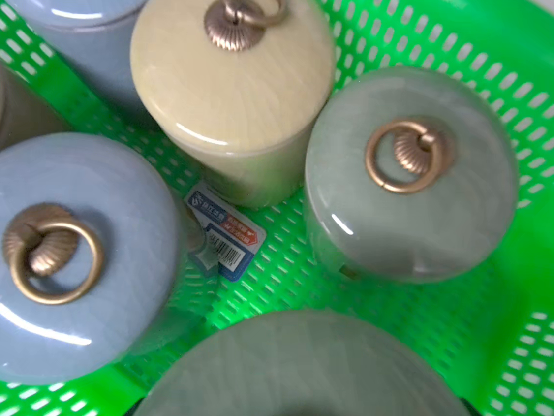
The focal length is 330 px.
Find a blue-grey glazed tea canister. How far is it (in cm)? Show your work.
Pixel: (73, 278)
Edge pixels: (25, 142), (101, 366)
Span in the image = sqrt((101 - 25)^2 + (366 - 142)^2) = 237 px
Actual span ≈ 7.6 cm
Distance from the camera = focal length * actual span / span in the image = 330 * 7.6 / 237 = 10.6 cm
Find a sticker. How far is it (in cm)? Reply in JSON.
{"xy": [236, 237], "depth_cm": 20.1}
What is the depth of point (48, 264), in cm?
9.9
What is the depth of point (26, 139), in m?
0.131
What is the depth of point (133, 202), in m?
0.111
